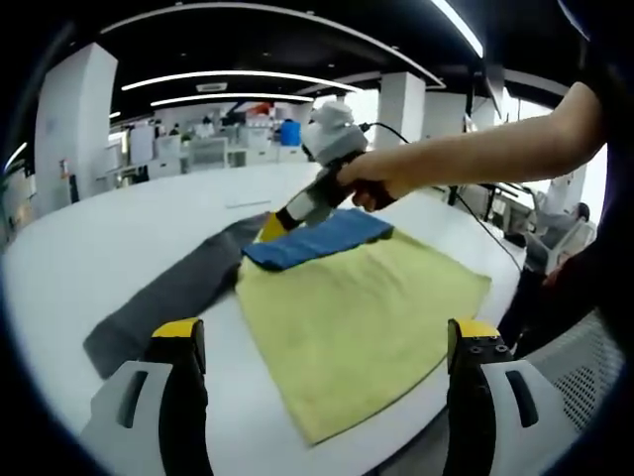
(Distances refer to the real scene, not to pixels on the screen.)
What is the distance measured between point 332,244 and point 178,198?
534 millimetres

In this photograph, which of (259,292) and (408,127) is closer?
(259,292)

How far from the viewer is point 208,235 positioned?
0.366 m

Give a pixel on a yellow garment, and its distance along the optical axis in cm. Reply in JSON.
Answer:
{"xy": [362, 317], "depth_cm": 22.8}

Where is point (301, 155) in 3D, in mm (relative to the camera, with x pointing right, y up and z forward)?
(-300, 982, 2538)

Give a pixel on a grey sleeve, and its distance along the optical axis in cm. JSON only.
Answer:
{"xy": [168, 293], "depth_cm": 21.7}

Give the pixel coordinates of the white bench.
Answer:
[119,228]

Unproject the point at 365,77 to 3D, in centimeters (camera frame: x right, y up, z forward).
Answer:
(102.3, 397.5, 427.4)

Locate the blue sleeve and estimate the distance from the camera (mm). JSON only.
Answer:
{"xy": [317, 238], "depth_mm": 382}

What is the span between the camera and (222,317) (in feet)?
0.675

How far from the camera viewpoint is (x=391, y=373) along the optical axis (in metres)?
0.162

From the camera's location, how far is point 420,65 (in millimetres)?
2867

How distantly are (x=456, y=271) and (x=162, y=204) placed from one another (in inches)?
30.40

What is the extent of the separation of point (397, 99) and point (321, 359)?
4813mm

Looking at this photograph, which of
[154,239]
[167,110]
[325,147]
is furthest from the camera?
[167,110]

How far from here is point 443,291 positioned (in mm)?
274

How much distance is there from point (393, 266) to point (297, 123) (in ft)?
8.903

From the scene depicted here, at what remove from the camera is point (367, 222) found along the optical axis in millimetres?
464

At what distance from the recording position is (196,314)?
0.655ft

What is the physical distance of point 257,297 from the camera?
24.2 cm

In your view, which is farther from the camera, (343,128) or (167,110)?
(167,110)
